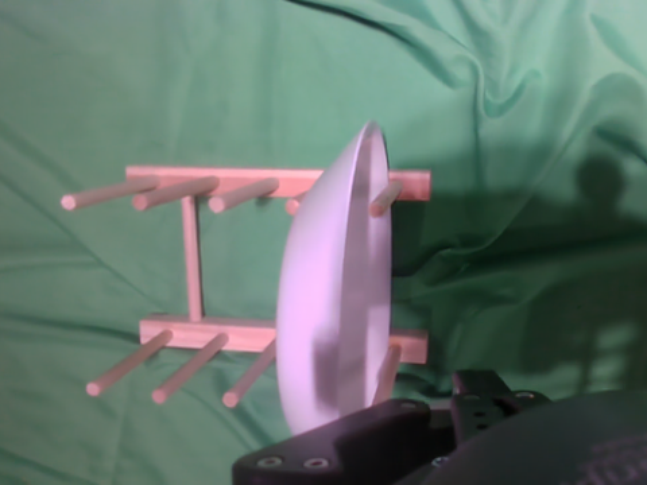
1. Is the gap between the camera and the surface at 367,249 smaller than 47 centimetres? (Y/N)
Y.
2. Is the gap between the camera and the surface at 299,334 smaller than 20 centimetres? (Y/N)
N.
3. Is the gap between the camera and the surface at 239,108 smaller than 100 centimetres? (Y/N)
Y.
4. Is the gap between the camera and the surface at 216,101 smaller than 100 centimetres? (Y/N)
Y.
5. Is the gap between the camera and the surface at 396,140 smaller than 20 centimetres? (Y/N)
N.
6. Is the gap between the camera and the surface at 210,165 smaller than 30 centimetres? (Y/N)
N.
